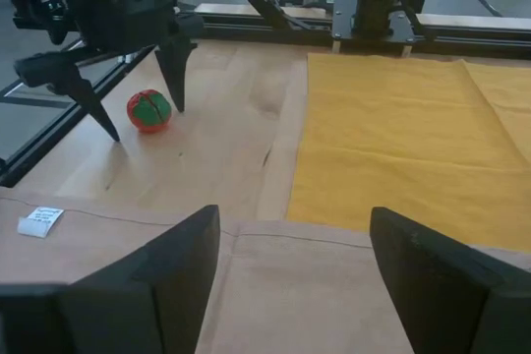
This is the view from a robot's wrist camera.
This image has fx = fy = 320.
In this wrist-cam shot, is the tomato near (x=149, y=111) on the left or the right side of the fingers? Easy: left.
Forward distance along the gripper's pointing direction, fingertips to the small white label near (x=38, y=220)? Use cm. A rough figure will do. About 14 centimetres, forward only.
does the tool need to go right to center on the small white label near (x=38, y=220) no
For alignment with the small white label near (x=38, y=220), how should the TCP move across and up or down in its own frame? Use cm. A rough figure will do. You'd move 20 centimetres to the left and 7 centimetres down.
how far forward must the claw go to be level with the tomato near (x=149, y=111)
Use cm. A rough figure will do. Approx. 24 centimetres.
